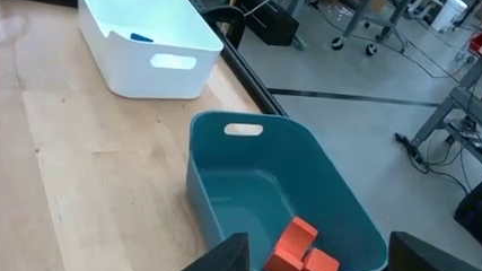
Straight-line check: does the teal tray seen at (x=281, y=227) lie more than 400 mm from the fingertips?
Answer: No
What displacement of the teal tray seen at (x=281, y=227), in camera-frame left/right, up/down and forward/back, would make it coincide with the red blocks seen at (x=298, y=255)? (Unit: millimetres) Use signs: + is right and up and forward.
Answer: (16, -22, -45)
